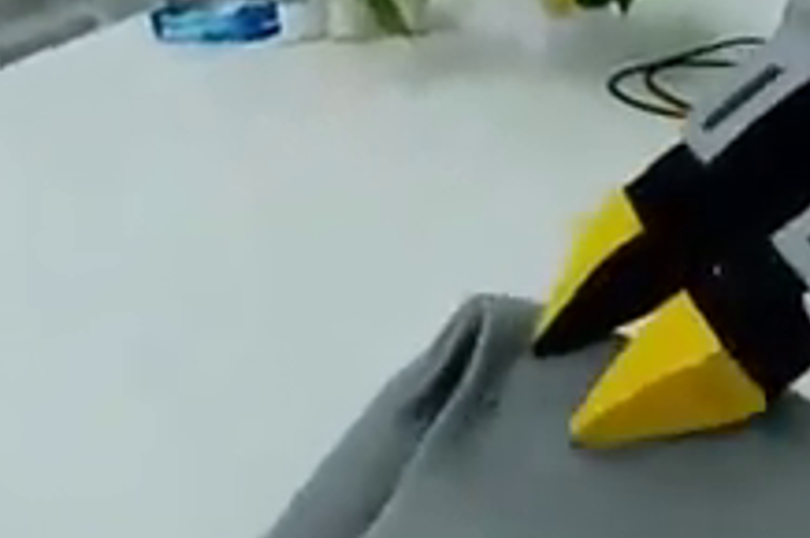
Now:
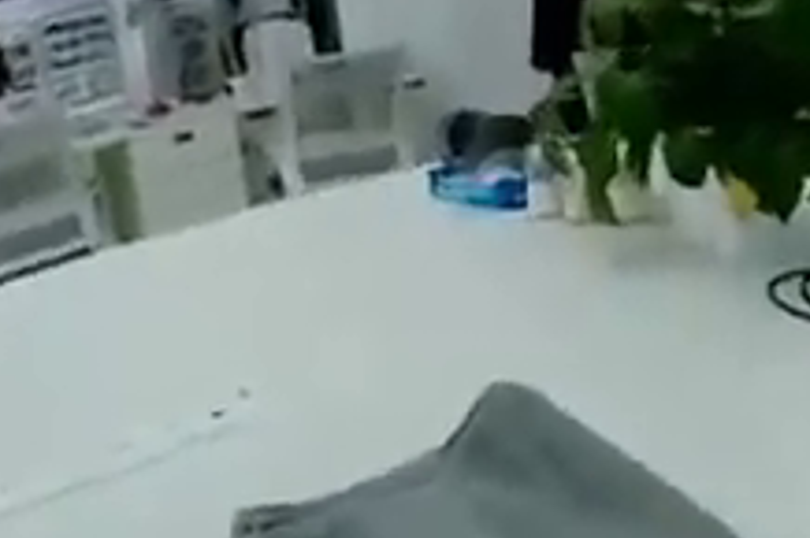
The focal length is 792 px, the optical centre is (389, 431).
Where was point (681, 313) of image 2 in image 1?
[513, 121]
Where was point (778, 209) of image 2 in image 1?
out of view
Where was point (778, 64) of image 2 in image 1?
out of view
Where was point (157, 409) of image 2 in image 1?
out of view
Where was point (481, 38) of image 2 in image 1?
out of view
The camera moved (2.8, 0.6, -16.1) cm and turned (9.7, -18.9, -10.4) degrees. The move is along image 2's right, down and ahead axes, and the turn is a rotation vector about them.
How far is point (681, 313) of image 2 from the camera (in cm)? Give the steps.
Match in image 1: (513, 121)
Lens distortion: too large to triangulate
Estimated depth ≈ 62.5 cm
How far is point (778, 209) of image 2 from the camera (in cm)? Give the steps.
Match in image 1: out of view, so can't triangulate
Estimated depth ≈ 63.9 cm
